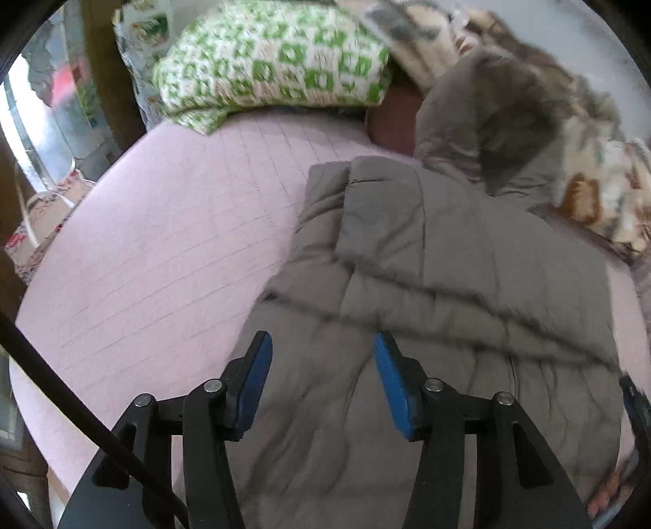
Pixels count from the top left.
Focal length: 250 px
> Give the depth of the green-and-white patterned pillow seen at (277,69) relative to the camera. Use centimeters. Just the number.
29
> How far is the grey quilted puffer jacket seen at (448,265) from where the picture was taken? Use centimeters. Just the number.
17
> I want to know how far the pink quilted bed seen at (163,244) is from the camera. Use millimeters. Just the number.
268
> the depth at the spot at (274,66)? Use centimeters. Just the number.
29
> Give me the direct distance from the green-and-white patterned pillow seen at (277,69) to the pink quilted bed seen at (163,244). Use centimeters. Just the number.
31
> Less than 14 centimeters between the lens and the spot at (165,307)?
no
